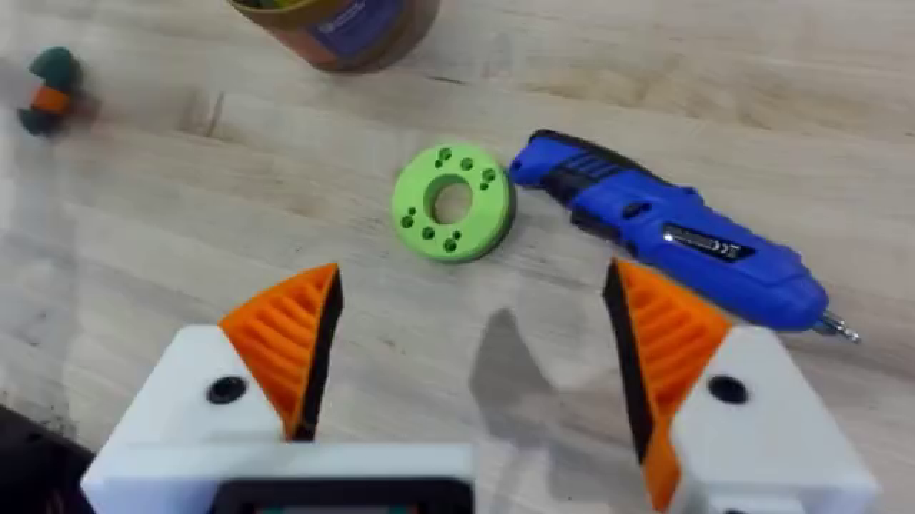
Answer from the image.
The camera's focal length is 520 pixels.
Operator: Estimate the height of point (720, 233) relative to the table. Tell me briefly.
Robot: Point (720, 233) is 4.2 cm above the table.
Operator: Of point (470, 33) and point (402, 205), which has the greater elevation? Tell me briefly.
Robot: Of point (470, 33) and point (402, 205), point (402, 205) is higher.
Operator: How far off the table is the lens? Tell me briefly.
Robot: The camera is 36.8 cm above the table.
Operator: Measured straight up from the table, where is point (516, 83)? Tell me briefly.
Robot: Measured up from the table, point (516, 83) is at 0.0 cm.
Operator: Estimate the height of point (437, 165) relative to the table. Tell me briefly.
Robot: Point (437, 165) is 1.6 cm above the table.
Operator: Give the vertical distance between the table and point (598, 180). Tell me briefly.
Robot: Relative to the table, the height of point (598, 180) is 3.8 cm.
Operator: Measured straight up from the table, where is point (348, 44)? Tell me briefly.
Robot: Relative to the table, the height of point (348, 44) is 4.1 cm.
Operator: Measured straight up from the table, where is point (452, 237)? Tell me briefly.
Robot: Relative to the table, the height of point (452, 237) is 1.9 cm.
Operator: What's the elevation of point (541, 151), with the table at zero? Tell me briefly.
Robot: Relative to the table, the height of point (541, 151) is 3.5 cm.
